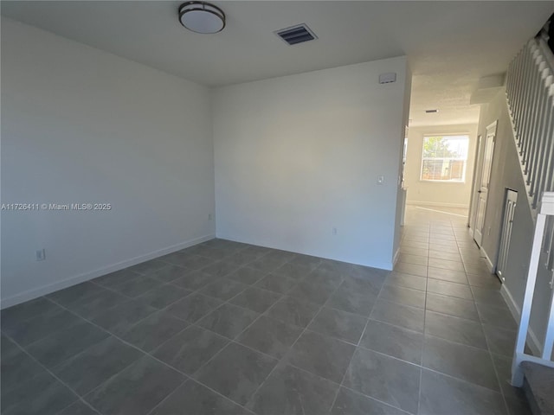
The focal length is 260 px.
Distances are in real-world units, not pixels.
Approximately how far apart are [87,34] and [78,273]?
2607 millimetres

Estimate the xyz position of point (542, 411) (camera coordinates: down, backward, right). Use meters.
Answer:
(1.05, -1.35, 1.36)

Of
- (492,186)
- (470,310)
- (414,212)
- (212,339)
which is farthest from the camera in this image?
(414,212)

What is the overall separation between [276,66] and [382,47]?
4.34 ft

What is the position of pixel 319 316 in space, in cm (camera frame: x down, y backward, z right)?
(103, -246, 40)

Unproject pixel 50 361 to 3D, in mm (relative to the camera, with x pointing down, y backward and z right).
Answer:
(1107, -1878, -1621)

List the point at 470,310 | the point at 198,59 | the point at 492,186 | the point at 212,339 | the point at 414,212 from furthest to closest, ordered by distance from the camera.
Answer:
the point at 414,212 > the point at 492,186 > the point at 198,59 > the point at 470,310 > the point at 212,339

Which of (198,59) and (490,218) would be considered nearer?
(198,59)

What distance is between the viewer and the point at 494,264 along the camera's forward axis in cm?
347

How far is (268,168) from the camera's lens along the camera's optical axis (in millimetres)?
4301

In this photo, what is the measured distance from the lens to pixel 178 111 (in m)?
4.07

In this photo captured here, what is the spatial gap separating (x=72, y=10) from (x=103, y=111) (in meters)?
1.07

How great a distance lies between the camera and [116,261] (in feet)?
11.3

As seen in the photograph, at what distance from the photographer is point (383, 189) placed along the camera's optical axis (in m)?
3.43

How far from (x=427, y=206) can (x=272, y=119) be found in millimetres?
7171

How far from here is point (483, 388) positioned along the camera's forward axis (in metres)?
1.67

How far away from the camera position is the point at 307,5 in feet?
7.01

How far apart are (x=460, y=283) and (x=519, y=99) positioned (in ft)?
7.16

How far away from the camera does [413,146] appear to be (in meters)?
9.00

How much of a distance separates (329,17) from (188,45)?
1565mm

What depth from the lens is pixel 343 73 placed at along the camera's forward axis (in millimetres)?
3484

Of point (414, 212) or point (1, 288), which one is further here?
point (414, 212)

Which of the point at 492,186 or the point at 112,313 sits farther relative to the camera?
the point at 492,186
